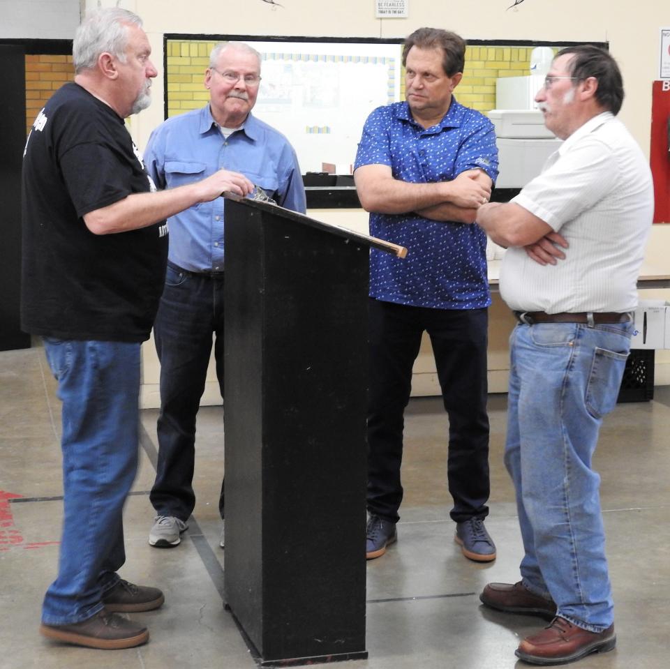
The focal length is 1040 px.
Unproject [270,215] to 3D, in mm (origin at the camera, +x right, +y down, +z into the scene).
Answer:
(-168, -310, 2693)

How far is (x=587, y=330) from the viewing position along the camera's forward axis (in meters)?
2.85

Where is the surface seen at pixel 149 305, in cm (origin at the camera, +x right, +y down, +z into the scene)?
(-54, -9, 301)

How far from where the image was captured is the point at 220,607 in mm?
3314

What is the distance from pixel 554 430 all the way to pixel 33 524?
87.1 inches

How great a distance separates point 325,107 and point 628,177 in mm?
3486

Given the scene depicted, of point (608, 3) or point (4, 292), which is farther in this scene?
point (4, 292)

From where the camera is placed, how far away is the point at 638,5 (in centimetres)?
629

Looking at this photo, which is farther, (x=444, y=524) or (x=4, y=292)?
(x=4, y=292)

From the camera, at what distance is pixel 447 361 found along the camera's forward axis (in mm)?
3742

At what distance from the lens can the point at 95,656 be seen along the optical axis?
9.78ft

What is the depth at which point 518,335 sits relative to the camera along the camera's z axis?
2982mm

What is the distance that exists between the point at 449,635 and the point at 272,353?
42.4 inches

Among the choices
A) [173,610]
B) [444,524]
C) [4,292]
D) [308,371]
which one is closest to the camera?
[308,371]

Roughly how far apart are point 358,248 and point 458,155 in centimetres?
96

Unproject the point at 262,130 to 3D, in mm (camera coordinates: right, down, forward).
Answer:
(-271, -758, 3855)

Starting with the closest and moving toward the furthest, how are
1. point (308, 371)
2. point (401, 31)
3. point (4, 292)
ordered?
point (308, 371)
point (401, 31)
point (4, 292)

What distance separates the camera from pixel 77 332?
9.45 feet

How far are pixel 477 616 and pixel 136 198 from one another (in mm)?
1673

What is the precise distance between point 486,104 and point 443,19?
22.3 inches

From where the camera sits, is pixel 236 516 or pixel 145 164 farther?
pixel 145 164

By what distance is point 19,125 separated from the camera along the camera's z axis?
8.00 meters

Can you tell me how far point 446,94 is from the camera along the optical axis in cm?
360
